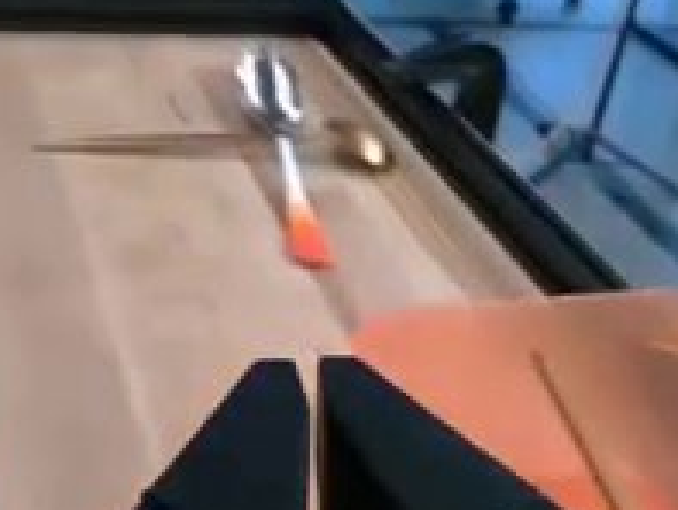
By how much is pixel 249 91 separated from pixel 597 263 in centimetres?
20.4

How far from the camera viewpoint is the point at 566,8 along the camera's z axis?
3689 millimetres

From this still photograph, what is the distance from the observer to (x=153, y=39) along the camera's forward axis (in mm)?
657

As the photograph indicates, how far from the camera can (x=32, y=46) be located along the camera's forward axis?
61.7 centimetres

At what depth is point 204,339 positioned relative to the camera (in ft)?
1.36

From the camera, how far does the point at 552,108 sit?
2.99 meters

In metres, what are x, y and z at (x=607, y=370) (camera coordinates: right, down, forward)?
(0.080, 0.035, 0.354)

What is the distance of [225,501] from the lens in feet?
0.24

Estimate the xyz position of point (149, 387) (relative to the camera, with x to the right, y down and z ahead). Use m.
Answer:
(-0.066, 0.046, 0.384)

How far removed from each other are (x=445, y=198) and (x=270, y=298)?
0.440 ft

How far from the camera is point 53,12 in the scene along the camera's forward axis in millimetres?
640

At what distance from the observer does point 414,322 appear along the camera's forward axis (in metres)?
0.33

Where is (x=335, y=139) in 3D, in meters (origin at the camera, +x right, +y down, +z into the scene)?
(-0.003, -0.060, 0.578)

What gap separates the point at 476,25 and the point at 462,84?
2888 mm

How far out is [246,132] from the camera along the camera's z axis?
567 millimetres

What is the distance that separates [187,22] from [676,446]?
418 mm
